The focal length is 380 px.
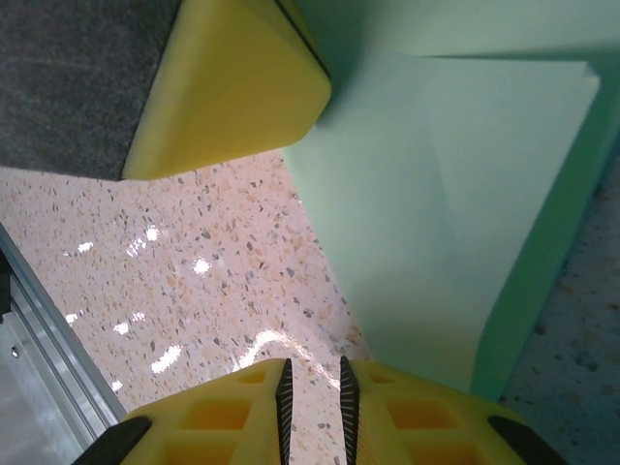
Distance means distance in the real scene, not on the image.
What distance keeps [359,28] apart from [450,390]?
0.08m

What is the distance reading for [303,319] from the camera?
10.8 cm

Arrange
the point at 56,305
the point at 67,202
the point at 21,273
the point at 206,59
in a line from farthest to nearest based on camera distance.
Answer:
the point at 21,273, the point at 56,305, the point at 67,202, the point at 206,59

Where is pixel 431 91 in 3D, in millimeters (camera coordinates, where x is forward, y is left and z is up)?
(74, -24, 29)

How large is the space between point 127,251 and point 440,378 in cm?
13.6

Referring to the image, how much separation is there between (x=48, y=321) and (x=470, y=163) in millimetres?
281

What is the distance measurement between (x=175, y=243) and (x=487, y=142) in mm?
110

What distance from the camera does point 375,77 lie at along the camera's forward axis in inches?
3.17

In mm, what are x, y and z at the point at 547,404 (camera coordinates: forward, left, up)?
(73, -46, -33)

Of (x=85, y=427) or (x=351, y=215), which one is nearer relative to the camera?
(x=351, y=215)

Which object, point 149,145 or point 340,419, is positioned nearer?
point 149,145

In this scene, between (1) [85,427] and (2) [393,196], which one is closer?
(2) [393,196]

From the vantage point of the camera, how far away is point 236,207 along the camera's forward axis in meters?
0.12

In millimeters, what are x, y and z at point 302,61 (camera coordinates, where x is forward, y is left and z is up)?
(66, 2, 30)

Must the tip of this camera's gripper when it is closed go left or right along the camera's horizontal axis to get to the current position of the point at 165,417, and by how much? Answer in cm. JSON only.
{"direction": "left", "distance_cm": 2.6}

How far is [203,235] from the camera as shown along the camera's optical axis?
0.13m

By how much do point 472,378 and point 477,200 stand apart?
39 mm

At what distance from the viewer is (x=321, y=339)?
106 millimetres

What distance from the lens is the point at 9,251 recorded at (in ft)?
0.90

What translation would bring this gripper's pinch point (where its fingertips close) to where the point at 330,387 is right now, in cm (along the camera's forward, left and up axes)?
(1.5, -0.4, -0.8)

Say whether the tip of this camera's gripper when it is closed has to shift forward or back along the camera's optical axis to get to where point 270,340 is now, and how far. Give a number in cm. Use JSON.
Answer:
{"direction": "forward", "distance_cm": 2.6}

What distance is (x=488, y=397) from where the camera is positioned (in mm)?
80

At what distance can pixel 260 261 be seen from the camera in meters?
0.11

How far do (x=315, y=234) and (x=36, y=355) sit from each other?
29.3 cm

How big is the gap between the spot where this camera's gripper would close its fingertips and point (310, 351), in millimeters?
17

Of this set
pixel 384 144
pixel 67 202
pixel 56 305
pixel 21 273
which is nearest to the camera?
pixel 384 144

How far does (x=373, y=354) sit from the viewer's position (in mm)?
96
